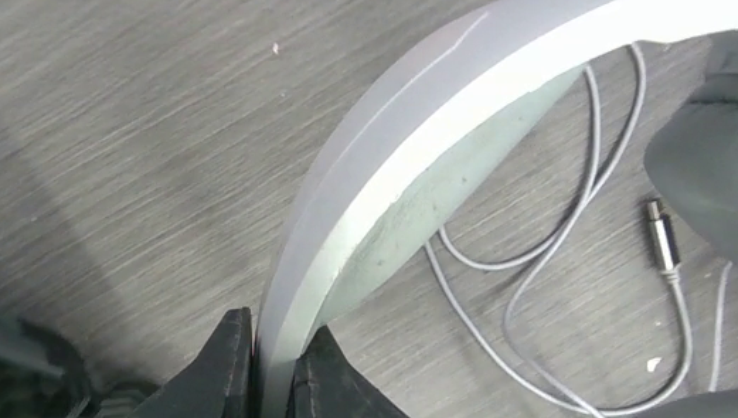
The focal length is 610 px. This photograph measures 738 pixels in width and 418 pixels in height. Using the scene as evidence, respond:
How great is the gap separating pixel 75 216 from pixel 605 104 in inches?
13.54

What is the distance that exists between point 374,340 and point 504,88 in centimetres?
31.7

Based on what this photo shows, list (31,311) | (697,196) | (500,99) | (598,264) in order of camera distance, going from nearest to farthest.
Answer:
(500,99), (697,196), (31,311), (598,264)

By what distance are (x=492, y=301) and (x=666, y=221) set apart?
12.1 centimetres

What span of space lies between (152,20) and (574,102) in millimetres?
270

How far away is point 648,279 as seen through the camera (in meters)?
0.429

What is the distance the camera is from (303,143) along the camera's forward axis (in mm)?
387

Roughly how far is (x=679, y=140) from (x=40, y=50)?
350 mm

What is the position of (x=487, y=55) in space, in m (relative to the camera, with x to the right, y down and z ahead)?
(0.019, -0.024, 0.103)

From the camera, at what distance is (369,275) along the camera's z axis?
13.1 cm

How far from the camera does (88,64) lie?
362 millimetres

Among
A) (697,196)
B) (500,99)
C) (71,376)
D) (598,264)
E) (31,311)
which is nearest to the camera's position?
(500,99)

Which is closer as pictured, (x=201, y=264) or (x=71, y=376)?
(x=71, y=376)

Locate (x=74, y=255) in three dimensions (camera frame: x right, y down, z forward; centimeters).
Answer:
(-18.6, 2.9, 36.5)

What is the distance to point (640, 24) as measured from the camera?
103 millimetres

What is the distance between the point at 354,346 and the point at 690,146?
0.280 metres

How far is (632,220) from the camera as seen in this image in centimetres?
42.5

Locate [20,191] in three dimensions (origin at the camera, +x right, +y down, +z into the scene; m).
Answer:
(-0.218, -0.011, 0.358)

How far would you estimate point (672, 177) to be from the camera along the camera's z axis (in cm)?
15.6

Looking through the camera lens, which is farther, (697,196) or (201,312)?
(201,312)

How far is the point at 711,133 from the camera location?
0.146 meters

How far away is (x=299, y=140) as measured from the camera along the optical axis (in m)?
0.386
